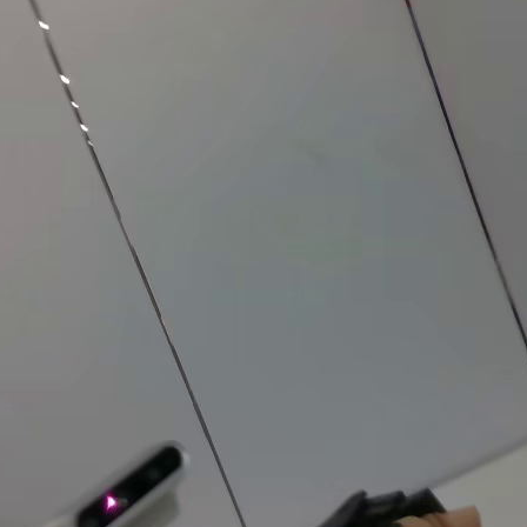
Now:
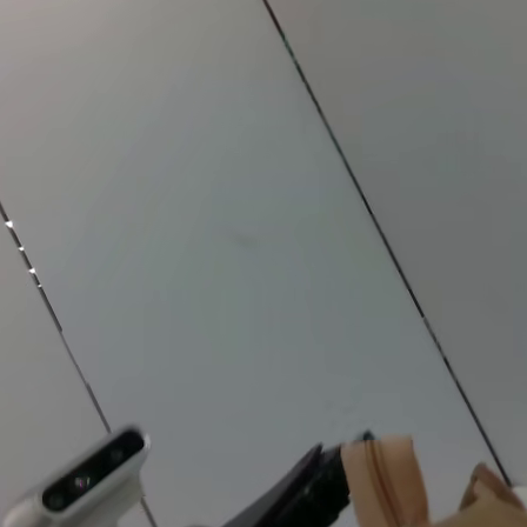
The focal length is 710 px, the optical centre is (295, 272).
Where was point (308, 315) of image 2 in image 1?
[375, 244]
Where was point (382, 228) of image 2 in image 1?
[463, 158]
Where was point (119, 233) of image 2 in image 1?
[191, 144]
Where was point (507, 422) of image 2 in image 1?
out of view
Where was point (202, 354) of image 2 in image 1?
[266, 275]
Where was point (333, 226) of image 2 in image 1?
[411, 152]
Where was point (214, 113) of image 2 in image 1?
[298, 19]
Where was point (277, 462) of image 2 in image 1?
[329, 385]
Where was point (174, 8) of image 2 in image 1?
out of view
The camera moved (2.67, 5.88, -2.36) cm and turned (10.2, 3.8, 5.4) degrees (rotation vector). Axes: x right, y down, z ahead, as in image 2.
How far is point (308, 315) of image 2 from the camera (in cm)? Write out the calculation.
Same point in image 1: (375, 244)
Lens distortion: small
Corrected for the turn = (375, 244) rotated by (-10.2, -3.8, -5.4) degrees = (331, 365)
Shift in y = 365 - 315 = 50 px
Pixels from centre = 365 - 272 = 93 px
Depth = (focal length · move down - pixels from centre · move ahead) / shift = (710 · 5.88 - 93 · (-2.36)) / 50 = (4174.8 - (-219.48)) / 50 = 4394.28 / 50 = 87.9 cm
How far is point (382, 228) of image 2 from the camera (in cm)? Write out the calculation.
Same point in image 1: (463, 158)
Lens distortion: small
Corrected for the turn = (463, 158) rotated by (-10.2, -3.8, -5.4) degrees = (407, 273)
Shift in y = 273 - 228 = 45 px
Pixels from centre = 273 - 272 = 1 px
Depth = (focal length · move down - pixels from centre · move ahead) / shift = (710 · 5.88 - 1 · (-2.36)) / 45 = (4174.8 - (-2.36)) / 45 = 4177.16 / 45 = 92.8 cm
